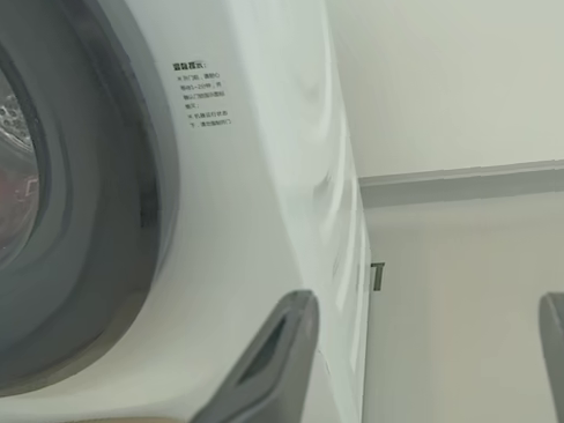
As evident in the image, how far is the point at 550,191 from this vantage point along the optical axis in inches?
41.18

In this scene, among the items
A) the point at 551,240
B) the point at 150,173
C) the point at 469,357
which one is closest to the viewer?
the point at 150,173

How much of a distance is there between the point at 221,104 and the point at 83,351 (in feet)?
0.725

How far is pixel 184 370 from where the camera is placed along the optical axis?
0.529 metres

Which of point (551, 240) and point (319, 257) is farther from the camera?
point (551, 240)

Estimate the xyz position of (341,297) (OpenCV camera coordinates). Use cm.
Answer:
(6.0, 8.9, 59.6)

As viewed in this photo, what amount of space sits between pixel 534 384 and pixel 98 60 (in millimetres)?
567

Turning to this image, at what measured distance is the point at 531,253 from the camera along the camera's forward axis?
0.881 metres

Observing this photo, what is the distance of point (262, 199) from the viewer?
0.439 metres

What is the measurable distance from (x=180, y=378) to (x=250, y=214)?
187mm

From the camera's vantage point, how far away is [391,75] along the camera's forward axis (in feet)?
3.181

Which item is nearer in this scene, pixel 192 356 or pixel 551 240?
pixel 192 356

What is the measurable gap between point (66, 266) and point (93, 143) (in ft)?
0.342

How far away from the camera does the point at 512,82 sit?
3.058 feet

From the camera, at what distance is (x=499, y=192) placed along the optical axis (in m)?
1.078

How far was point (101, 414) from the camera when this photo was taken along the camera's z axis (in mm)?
566

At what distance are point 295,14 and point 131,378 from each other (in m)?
0.365

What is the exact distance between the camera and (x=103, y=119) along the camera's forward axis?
384mm

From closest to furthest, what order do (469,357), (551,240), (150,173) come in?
(150,173), (469,357), (551,240)

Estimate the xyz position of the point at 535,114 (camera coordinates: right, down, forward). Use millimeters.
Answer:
(432, -172, 950)

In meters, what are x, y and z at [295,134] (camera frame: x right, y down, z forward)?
(0.012, -0.062, 0.489)

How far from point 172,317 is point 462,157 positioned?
0.684m

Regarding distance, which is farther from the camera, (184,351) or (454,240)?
(454,240)
